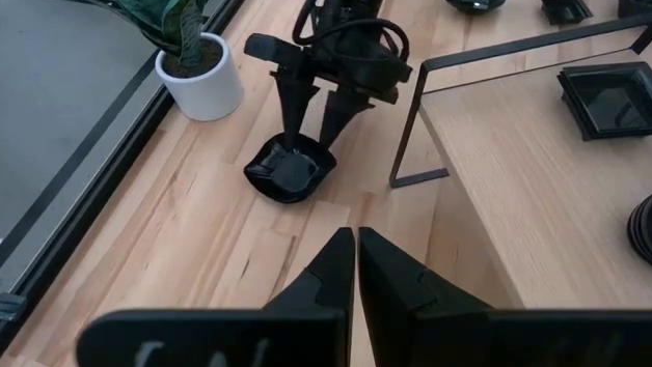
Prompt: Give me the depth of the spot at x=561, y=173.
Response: The camera is 23.4 centimeters from the spot at x=561, y=173.

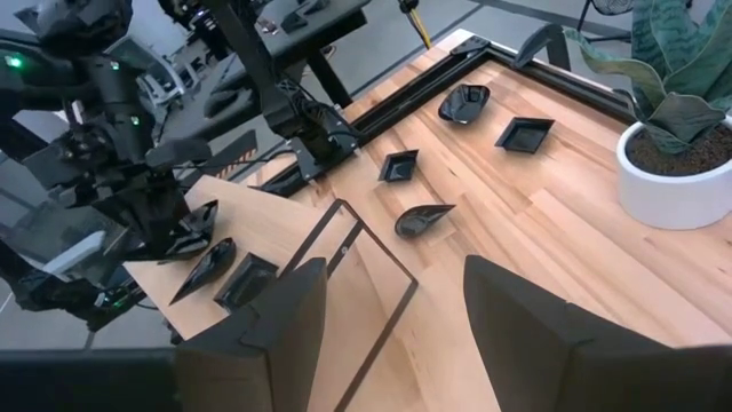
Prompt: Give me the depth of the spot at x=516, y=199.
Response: The camera is 47.8 centimeters from the spot at x=516, y=199.

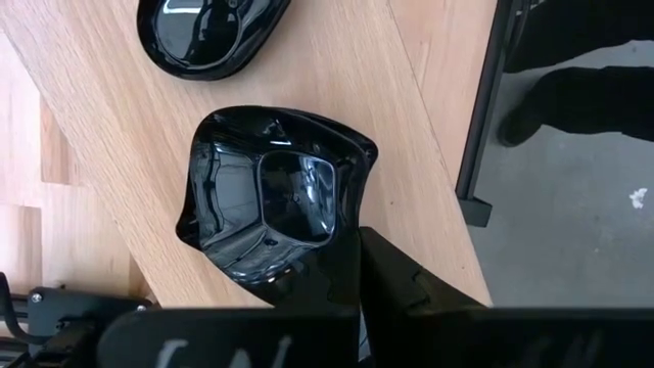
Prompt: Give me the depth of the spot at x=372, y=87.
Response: The camera is 18.1 centimeters from the spot at x=372, y=87.

